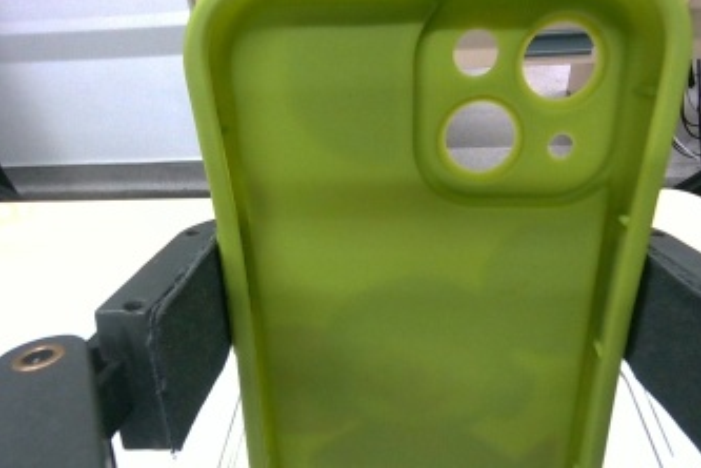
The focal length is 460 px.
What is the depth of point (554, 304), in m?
0.084
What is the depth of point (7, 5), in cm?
118.3
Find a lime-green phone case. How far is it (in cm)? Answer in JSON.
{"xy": [426, 258], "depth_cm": 8.2}
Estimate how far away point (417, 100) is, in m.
0.074
